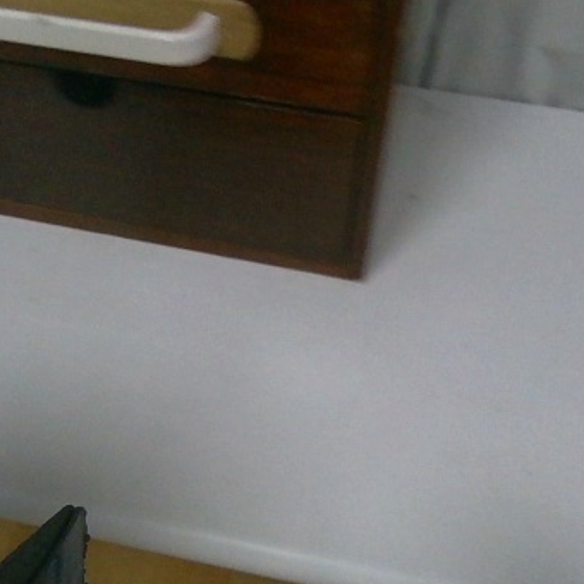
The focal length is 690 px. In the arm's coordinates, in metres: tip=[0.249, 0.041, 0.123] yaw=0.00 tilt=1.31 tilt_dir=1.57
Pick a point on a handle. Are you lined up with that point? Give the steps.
Handle: at (50, 19)
Spot straight below the gripper: below the picture
Offset right in the picture ≈ -0.121 m
Offset up in the picture ≈ 0.289 m
Picture right, in the arm's axes = (cos(yaw), sin(yaw)) = (cos(0.00), sin(0.00)) = (1.000, 0.000)
Picture up, in the arm's axes = (-sin(yaw), cos(yaw)) = (0.000, 1.000)
Move = offset right × picture right + offset up × picture up = -0.121 × (1.000, 0.000) + 0.289 × (0.000, 1.000) = (-0.121, 0.289) m
Target = tip + move = (0.249, 0.041) + (-0.121, 0.289) = (0.128, 0.330) m
Length of the move = √((-0.121)² + 0.289²) = 0.313 m
Lined up (within 0.02 m)? 0.313 ≥ 0.02, so no
